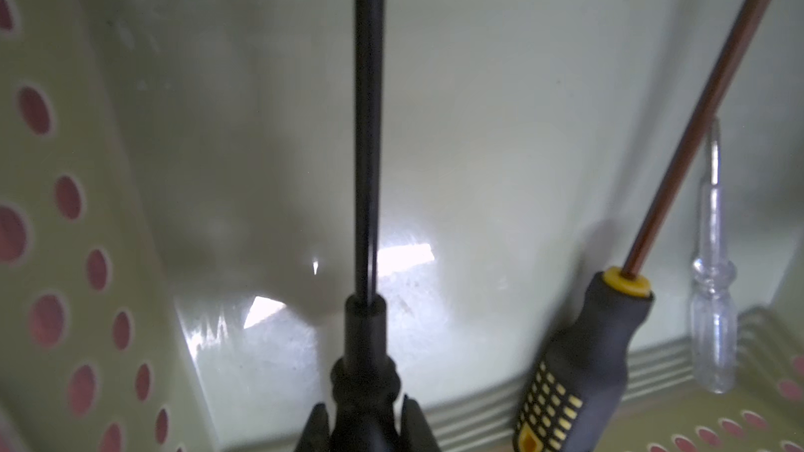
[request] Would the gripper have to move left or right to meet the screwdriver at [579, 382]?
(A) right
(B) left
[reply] (A)
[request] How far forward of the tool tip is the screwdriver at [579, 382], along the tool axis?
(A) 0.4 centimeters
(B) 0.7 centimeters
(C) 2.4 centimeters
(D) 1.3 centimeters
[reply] (C)
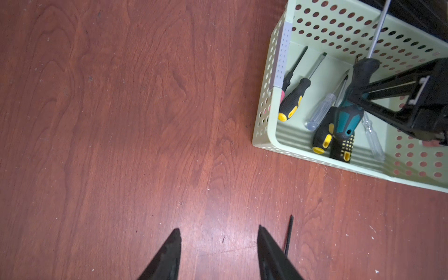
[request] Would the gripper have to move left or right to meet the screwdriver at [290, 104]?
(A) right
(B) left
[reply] (A)
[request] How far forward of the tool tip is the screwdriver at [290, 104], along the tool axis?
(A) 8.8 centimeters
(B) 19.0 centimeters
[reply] (B)
